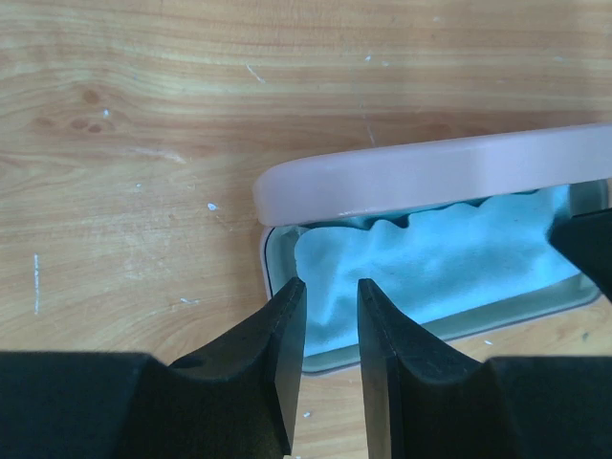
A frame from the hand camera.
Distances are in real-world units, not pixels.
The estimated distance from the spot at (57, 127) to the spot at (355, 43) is 119 millimeters.
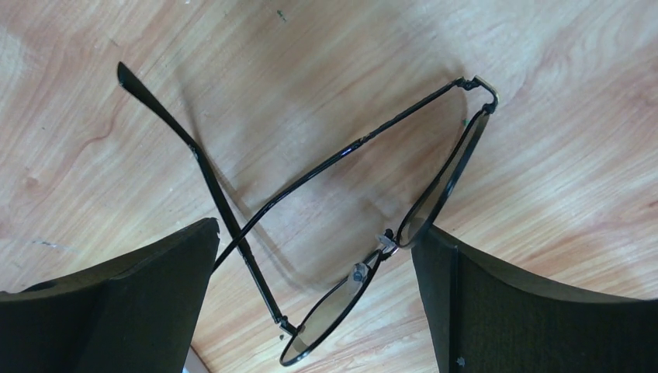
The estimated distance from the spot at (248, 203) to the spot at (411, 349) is 133 millimeters.
